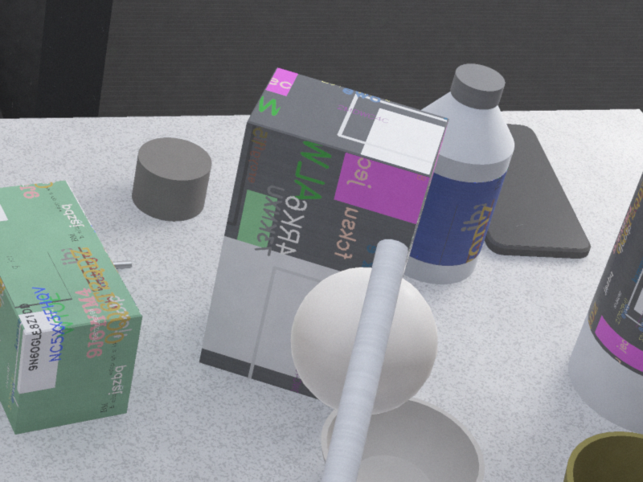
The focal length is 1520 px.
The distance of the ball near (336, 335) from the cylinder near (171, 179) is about 38.8 centimetres.
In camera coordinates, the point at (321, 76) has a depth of 258.4 centimetres.
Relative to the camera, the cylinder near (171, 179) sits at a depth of 93.0 centimetres.
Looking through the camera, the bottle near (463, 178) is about 90.3 centimetres away.
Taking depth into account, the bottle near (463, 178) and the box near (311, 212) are 15.7 centimetres apart.
